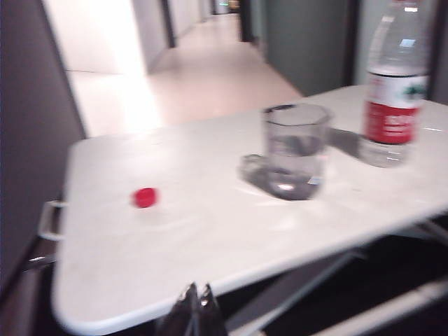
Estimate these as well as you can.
The TCP must translate sideways to align with the bottle at 397,68, by 212 mm right.
In the pointing direction, the distance still to close between the jaws and the bottle at 397,68 is 342 mm.
